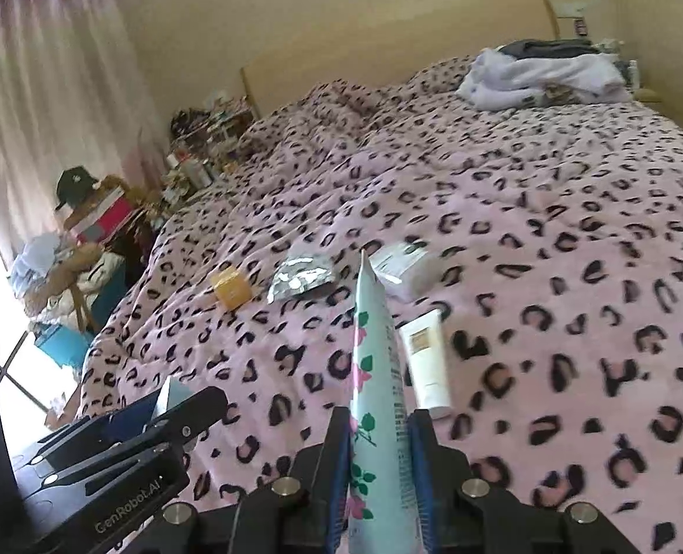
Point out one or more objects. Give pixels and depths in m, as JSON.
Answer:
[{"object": "floral tube", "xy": [377, 386], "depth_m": 0.110}]

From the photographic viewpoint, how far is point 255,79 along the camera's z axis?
1745mm

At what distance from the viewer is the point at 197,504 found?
1.024 ft

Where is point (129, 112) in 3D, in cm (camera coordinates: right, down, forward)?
(-117.9, -93.7, 157.5)

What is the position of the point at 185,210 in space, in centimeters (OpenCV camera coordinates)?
(-48.3, -21.6, 102.9)

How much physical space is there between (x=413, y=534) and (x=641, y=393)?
0.267m

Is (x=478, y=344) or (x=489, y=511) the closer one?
(x=489, y=511)

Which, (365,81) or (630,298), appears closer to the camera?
(630,298)

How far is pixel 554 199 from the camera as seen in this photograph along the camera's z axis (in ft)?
1.513

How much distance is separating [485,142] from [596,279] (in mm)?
517

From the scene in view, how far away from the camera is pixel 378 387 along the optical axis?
4.33 inches

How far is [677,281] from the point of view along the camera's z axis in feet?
0.839

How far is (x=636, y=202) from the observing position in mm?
380

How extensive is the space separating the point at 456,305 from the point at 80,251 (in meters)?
1.244

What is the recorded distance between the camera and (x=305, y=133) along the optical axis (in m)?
1.132

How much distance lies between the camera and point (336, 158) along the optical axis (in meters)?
0.939

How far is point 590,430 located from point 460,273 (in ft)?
0.773

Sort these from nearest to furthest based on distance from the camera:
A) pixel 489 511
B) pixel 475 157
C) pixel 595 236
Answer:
pixel 489 511 → pixel 595 236 → pixel 475 157
